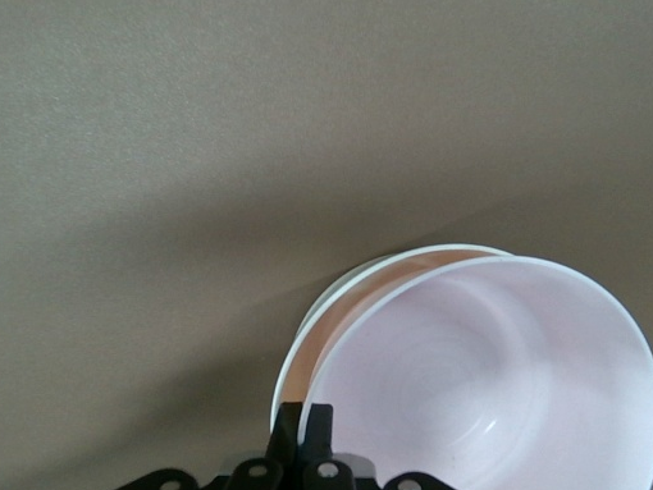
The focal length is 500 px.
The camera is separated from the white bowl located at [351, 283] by 17cm.
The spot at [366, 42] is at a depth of 18cm.
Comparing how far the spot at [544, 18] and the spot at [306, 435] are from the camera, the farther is the spot at [544, 18].
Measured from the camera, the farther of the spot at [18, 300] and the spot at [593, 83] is the spot at [593, 83].
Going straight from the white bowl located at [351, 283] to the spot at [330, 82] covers 7cm.
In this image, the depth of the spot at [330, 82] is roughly 18cm.
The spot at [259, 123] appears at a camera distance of 18cm.
